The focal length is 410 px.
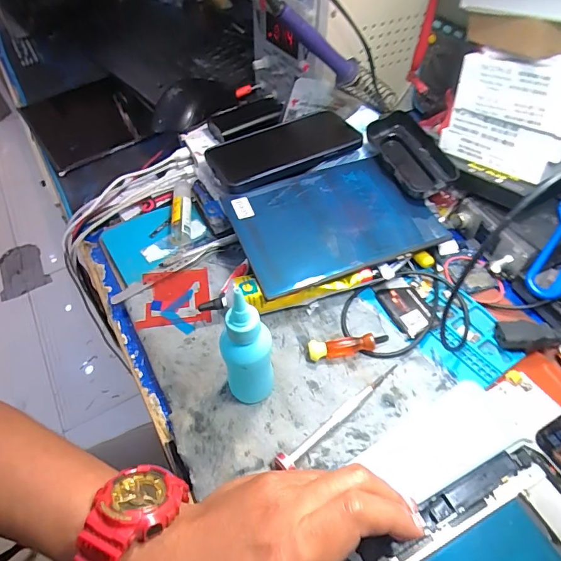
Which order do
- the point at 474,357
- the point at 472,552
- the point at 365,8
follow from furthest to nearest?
1. the point at 365,8
2. the point at 474,357
3. the point at 472,552

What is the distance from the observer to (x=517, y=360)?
0.328m

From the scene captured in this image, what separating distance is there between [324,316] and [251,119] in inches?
10.21

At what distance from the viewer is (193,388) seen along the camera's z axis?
32.2cm

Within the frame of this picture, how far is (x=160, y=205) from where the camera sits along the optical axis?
1.552ft

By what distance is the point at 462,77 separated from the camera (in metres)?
0.386

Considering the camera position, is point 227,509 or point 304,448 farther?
point 304,448

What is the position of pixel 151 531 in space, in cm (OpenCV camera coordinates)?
(-7.4, 14.4, 23.4)

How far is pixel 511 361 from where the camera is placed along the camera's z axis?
1.073 feet

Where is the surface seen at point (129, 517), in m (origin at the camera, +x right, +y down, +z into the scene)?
(-0.085, 0.133, 0.229)

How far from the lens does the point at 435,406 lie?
305 mm

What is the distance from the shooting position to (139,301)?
0.383 metres

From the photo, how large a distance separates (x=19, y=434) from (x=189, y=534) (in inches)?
5.75

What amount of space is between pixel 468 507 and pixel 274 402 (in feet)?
0.484

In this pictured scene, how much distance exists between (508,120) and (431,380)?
0.244 meters

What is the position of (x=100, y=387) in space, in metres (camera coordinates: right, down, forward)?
(-0.556, 0.329, 1.258)

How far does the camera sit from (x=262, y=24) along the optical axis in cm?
55.0

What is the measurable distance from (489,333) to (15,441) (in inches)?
14.53

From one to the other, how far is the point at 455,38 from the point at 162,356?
48.7cm

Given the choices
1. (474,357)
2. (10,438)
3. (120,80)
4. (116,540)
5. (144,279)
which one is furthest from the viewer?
(120,80)

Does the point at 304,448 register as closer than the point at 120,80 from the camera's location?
Yes

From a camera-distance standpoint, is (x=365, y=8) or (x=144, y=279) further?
(x=365, y=8)

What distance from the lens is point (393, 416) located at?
1.006 feet
